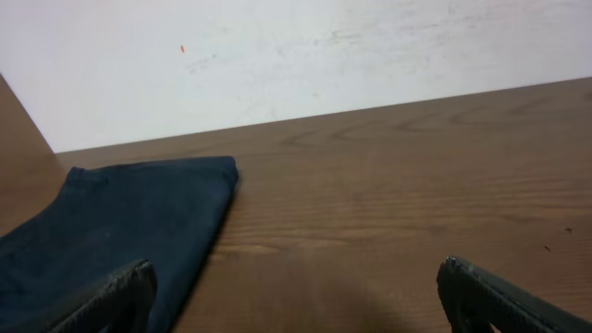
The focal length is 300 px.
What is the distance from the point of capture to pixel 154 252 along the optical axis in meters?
0.314

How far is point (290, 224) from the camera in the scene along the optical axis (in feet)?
1.164

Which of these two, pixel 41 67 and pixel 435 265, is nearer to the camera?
pixel 435 265

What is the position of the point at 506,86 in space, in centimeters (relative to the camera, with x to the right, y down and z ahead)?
(40.5, -15.7, 57.9)

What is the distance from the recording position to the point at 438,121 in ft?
1.680

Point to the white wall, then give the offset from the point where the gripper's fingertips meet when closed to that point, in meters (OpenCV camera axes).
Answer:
(277, 55), offset (-0.036, -0.234, 0.446)

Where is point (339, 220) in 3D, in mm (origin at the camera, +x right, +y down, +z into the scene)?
(48, 62, 349)

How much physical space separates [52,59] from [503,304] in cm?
72.8

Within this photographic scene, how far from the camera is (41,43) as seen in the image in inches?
20.94

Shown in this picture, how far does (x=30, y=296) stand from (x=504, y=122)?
0.663m

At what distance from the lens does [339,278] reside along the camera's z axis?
28.3cm

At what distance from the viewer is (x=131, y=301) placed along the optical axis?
0.082 m

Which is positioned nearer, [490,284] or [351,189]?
[490,284]

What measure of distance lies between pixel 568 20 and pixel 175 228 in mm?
715

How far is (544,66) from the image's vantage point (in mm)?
560

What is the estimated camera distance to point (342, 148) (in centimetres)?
48.4

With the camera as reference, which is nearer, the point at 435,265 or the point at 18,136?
the point at 435,265

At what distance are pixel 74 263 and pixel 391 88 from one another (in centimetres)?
55.8
